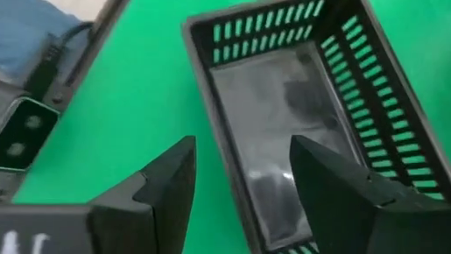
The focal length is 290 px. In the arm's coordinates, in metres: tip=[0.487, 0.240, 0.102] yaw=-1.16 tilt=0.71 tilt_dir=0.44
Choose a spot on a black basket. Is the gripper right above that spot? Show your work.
Black basket: at (303, 38)
Spot straight below the gripper: (239, 159)
Error right in the image ≈ 0.049 m
Error up in the image ≈ 0.091 m
Image right, in the arm's axes = (cos(yaw), sin(yaw)) = (cos(-1.16), sin(-1.16)) = (0.399, -0.917)
Image up, in the arm's axes = (-sin(yaw), cos(yaw)) = (0.917, 0.399)
Move = error right · image right + error up · image up = 0.049 · (0.399, -0.917) + 0.091 · (0.917, 0.399) = (0.103, -0.009) m
Target = tip + move = (0.487, 0.240) + (0.103, -0.009) = (0.590, 0.231) m
Distance to move = √(0.103² + (-0.009)²) = 0.103 m
Lined up (within 0.02 m)? 0.103 ≥ 0.02, so no
